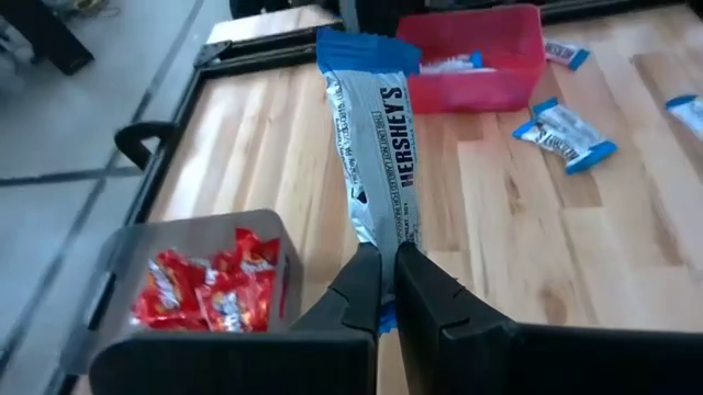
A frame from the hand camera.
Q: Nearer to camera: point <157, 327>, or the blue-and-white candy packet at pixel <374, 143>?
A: The blue-and-white candy packet at pixel <374, 143>
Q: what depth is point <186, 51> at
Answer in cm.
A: Around 249.3 cm
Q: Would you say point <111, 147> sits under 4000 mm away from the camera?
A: Yes
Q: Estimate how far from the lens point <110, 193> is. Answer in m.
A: Around 1.829 m
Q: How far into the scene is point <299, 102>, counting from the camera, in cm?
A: Around 53.9 cm
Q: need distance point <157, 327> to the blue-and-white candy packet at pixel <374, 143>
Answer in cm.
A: Around 31.1 cm
